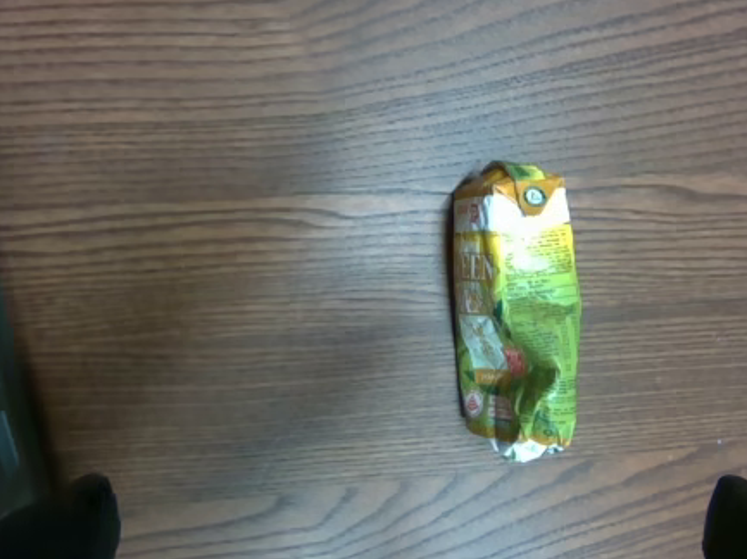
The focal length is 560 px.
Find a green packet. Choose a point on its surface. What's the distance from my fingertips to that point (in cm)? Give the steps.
Where the fingertips would meet: pixel (397, 507), depth ≈ 9.5 cm
Green packet: pixel (516, 290), depth ≈ 25.8 cm
Forward = object depth - fingertip depth = 25.8 - 9.5 = 16.3 cm
Right of the fingertips ≈ 5.3 cm
Down from the fingertips ≈ -4.2 cm
Total distance = √(forward² + right² + down²) = √(16.3² + 5.3² + (-4.2)²) = 17.6 cm
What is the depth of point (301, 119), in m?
0.284
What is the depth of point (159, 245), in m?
0.283
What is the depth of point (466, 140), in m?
0.296
